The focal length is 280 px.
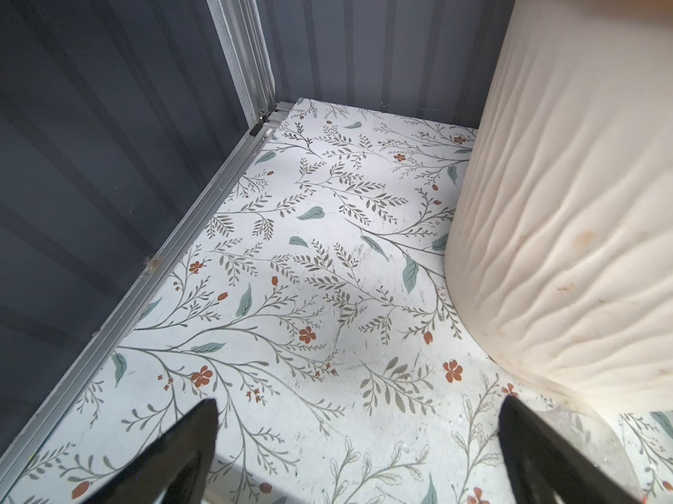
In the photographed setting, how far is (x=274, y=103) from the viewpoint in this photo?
0.499m

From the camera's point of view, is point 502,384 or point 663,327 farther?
point 502,384

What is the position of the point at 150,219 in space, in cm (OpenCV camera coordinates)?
(-22.4, -3.8, 36.2)

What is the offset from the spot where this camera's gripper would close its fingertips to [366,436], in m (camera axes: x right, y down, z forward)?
(0.016, 0.079, 0.117)

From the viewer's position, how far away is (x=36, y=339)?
277mm

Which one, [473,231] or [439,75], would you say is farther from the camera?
[439,75]

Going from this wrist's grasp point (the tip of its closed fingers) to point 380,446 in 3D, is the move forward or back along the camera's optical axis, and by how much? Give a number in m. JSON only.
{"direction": "forward", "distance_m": 0.113}

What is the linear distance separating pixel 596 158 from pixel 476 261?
0.108 metres

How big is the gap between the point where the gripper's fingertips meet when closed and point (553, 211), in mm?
115

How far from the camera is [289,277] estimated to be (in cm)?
28.9

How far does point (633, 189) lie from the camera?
0.089 metres

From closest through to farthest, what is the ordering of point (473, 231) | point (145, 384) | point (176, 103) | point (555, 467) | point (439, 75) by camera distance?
1. point (555, 467)
2. point (473, 231)
3. point (145, 384)
4. point (176, 103)
5. point (439, 75)

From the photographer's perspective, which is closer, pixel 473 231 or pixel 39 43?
pixel 473 231

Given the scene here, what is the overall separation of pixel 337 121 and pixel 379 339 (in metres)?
0.312

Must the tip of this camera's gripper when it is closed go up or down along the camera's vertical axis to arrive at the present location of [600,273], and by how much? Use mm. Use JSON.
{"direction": "up", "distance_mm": 42}

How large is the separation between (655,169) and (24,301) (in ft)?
1.353

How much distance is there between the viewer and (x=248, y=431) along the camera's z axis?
221mm

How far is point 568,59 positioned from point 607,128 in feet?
0.091

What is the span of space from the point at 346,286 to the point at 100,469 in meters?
0.222

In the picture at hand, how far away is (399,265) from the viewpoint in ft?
0.941

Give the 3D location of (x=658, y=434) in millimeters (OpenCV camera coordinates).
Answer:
(241, 127, 194)

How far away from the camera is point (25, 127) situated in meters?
0.238

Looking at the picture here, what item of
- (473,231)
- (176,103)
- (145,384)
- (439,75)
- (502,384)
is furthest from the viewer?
(439,75)

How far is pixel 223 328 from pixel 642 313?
28.0cm

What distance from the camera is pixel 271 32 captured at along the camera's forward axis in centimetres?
42.1

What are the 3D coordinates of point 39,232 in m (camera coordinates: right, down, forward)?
(-0.252, -0.015, 0.261)

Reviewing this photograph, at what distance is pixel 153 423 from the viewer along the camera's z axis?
22.9 centimetres
